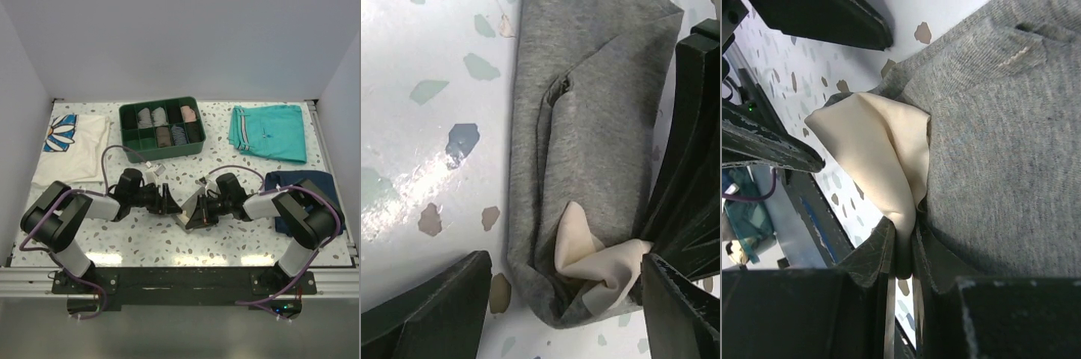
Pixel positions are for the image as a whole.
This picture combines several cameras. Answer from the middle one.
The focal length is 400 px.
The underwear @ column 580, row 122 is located 0.065 m from the end effector's fingertips.
